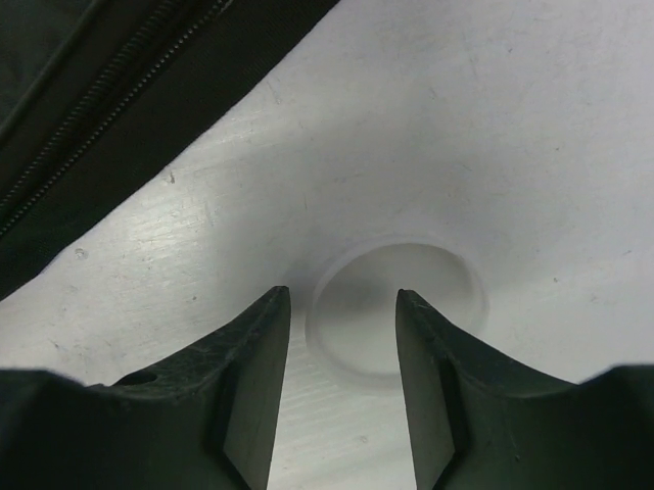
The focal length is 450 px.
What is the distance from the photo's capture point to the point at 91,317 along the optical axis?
0.15m

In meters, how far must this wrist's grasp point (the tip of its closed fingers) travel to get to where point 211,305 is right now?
0.04

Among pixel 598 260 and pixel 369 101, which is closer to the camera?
pixel 369 101

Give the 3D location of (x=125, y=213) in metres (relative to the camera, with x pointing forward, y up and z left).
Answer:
(0.134, 0.009, 0.059)

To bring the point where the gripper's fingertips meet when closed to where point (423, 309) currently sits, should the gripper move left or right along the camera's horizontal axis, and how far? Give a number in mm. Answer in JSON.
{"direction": "right", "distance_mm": 21}

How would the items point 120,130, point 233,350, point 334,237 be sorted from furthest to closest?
point 334,237, point 120,130, point 233,350

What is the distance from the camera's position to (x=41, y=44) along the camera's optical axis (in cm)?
10.8

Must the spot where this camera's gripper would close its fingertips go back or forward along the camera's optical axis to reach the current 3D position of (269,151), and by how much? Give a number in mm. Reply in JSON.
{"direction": "back", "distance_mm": 20}

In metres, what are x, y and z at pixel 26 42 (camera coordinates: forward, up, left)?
(0.107, 0.048, 0.071)

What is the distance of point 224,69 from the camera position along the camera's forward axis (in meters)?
0.12

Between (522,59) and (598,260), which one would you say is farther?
(598,260)

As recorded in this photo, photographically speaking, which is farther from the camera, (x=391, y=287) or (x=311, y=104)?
(x=391, y=287)

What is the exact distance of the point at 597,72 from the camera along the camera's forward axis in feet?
0.42

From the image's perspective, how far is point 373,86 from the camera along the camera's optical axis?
0.12 metres

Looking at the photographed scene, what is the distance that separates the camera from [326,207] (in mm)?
139

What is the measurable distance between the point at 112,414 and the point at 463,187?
0.12m

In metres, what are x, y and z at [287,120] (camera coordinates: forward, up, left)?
(0.126, 0.035, 0.011)

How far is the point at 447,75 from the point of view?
12.5cm

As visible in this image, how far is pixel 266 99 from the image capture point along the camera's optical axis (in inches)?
4.86

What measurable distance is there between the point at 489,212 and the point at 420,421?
2.94 inches

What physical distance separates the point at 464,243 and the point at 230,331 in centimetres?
8.5

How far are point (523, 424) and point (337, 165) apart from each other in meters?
0.10

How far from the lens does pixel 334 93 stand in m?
0.12

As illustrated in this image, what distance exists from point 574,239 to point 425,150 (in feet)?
0.22

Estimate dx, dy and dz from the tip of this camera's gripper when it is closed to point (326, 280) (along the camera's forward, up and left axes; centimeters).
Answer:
(0.0, 0.6, 0.5)

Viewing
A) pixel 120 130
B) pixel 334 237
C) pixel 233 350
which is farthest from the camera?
pixel 334 237

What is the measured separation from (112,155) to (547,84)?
126 millimetres
